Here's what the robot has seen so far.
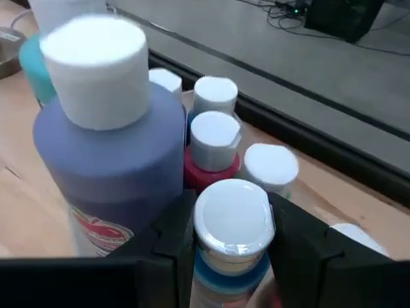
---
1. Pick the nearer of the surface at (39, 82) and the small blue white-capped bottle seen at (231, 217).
the small blue white-capped bottle seen at (231, 217)
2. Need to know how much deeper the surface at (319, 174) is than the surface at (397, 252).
0.047 m
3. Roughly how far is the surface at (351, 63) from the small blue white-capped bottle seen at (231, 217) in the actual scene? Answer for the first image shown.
2.562 m
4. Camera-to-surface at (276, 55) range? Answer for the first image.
2.232 m
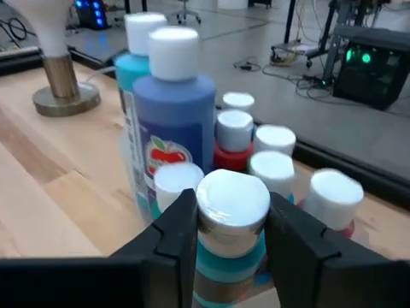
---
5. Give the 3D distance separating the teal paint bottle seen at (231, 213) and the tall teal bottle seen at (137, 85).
0.102 m
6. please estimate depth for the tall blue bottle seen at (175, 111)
0.153 m
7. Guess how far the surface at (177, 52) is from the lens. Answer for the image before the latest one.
2.156 m
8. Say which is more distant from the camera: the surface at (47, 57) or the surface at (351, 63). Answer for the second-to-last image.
the surface at (351, 63)
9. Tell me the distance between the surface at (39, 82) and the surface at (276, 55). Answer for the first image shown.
2.347 m
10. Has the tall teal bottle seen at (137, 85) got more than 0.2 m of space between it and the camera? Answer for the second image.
no
